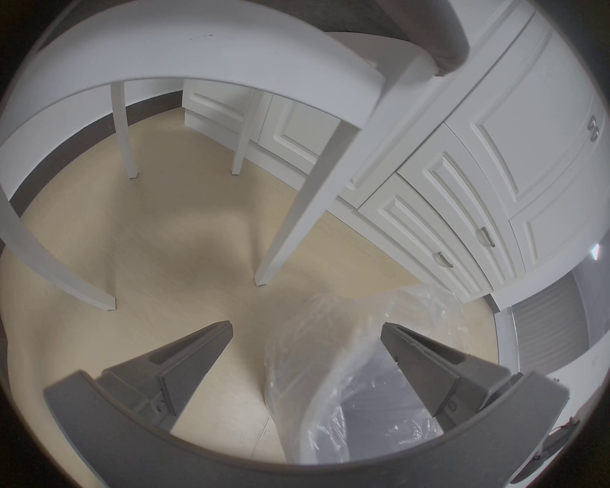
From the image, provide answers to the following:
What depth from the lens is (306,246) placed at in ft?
1.564

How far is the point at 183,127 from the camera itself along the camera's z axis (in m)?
0.499

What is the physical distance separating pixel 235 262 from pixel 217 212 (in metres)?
0.151

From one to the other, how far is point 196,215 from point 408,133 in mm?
568

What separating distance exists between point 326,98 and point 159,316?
39.6cm

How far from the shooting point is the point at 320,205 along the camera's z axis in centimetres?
16.0

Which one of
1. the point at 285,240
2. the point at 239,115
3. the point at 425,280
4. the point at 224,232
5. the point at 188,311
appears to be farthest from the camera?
the point at 425,280

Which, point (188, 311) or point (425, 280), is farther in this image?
point (425, 280)

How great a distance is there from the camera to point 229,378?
23.9cm

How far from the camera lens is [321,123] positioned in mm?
381

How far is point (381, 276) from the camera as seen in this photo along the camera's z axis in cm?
55.5

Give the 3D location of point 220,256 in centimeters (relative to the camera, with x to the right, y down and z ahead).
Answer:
(-19.3, 2.7, 35.1)

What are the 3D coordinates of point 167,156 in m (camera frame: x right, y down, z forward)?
(-0.455, -0.292, 0.406)

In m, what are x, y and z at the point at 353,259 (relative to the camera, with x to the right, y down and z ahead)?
(0.162, 0.048, 0.535)

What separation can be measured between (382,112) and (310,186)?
8.5 centimetres

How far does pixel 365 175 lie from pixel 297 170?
8.60 inches

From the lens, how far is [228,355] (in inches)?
10.30

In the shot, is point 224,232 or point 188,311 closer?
point 188,311

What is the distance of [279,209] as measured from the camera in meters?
0.502

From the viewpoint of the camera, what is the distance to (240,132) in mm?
376

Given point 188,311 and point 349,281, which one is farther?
point 349,281

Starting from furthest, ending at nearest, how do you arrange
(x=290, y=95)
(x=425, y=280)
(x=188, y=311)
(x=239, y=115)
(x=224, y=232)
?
1. (x=425, y=280)
2. (x=239, y=115)
3. (x=224, y=232)
4. (x=188, y=311)
5. (x=290, y=95)

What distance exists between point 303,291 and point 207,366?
344mm
